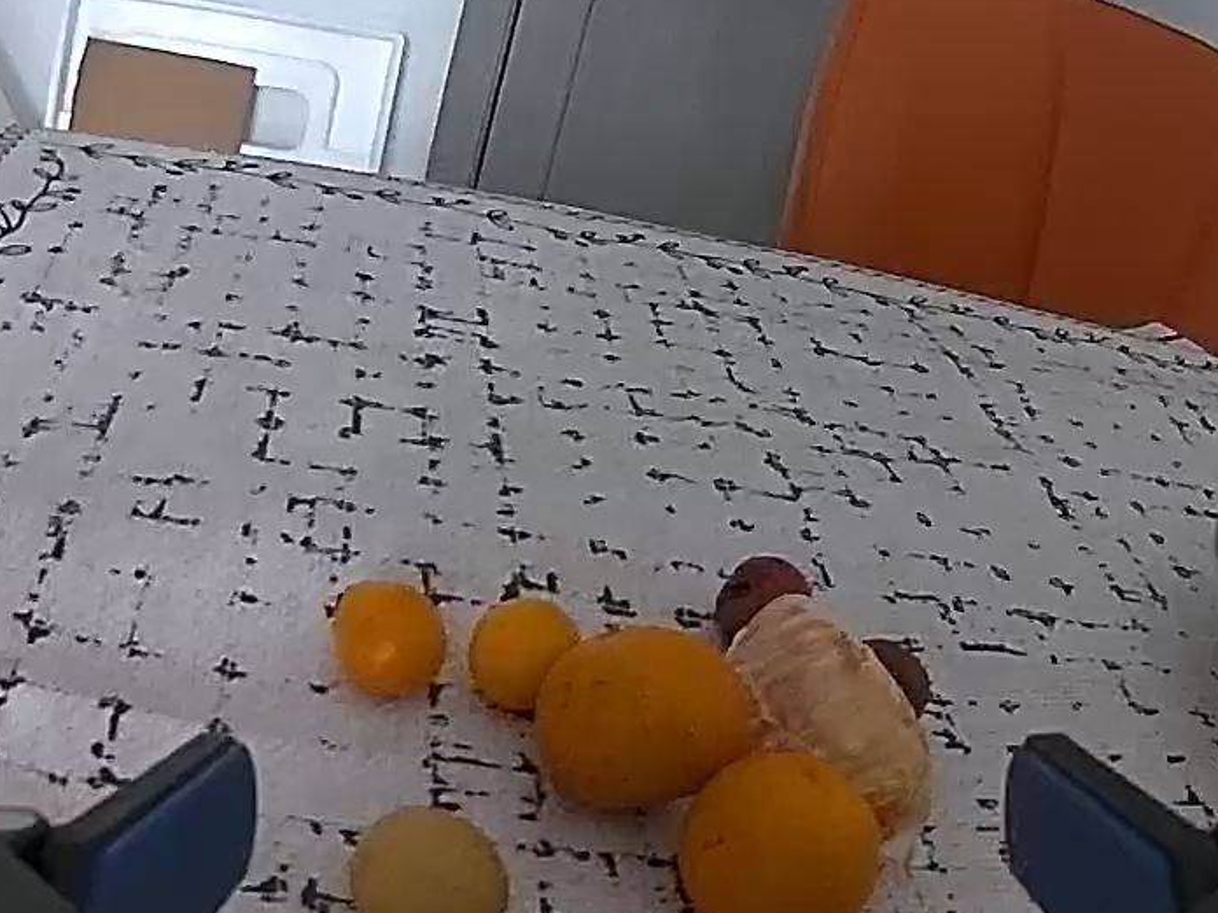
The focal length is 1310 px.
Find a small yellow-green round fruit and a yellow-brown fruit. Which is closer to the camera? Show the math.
Small yellow-green round fruit: at (431, 889), depth ≈ 21.1 cm
Yellow-brown fruit: at (644, 714), depth ≈ 24.4 cm
Depths: 21.1 < 24.4
Closer: small yellow-green round fruit
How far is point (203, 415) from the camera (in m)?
0.35
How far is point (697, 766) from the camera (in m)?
0.24
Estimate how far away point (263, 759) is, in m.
0.25
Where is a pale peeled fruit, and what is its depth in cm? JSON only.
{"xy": [819, 691], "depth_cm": 27.5}
